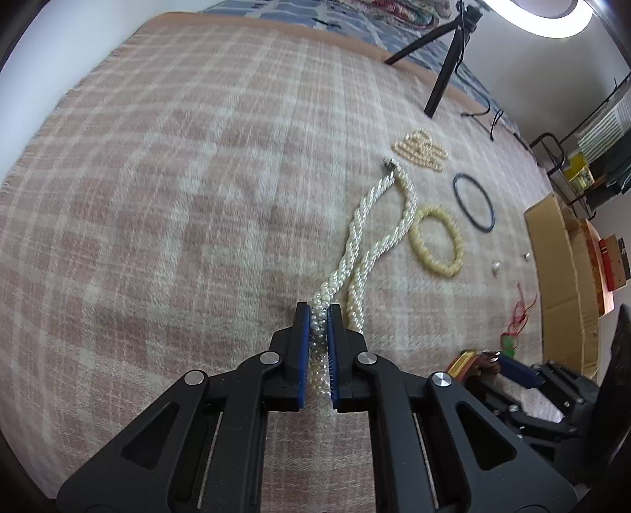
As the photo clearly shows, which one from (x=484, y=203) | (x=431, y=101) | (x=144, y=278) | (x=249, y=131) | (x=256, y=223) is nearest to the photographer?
(x=144, y=278)

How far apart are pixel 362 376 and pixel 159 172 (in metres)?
0.16

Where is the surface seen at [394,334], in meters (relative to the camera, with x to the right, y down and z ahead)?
(0.049, 0.054, 0.140)

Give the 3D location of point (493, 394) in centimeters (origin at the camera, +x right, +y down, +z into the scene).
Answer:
(12.4, 10.2, 11.3)

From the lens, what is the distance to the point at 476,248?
19.3 centimetres

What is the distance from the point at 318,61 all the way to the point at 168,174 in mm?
242

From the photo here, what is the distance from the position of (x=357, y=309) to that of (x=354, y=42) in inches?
17.60

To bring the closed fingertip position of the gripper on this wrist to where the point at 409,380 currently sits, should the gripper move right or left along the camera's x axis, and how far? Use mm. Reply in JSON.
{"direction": "right", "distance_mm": 31}

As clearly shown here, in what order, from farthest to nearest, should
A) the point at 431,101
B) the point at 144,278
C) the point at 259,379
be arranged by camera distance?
the point at 431,101 > the point at 144,278 > the point at 259,379

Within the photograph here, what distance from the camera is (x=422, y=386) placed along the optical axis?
2.47 inches

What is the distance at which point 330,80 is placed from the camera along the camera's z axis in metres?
0.23

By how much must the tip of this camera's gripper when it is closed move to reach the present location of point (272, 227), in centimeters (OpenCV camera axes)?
(-2.6, -4.7, 1.2)

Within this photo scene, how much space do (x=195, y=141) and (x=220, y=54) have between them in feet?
0.54

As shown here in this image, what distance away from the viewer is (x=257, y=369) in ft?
0.22

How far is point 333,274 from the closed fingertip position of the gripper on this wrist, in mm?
25

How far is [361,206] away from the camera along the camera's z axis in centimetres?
16.8

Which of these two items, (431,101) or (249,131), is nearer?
(249,131)

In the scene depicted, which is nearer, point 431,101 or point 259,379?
point 259,379

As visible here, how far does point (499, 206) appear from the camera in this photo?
0.24 meters

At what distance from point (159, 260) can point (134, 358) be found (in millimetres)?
58

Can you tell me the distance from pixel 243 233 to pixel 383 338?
10.4cm

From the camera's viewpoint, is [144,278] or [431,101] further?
[431,101]

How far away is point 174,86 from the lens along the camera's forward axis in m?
0.16

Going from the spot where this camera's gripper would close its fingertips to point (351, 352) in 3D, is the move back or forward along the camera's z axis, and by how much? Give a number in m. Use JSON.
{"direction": "back", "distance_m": 0.051}

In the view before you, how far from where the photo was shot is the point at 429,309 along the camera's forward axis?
155 mm

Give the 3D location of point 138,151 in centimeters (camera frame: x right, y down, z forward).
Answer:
(-12.9, -7.0, 13.1)

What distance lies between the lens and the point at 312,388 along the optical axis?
0.378 feet
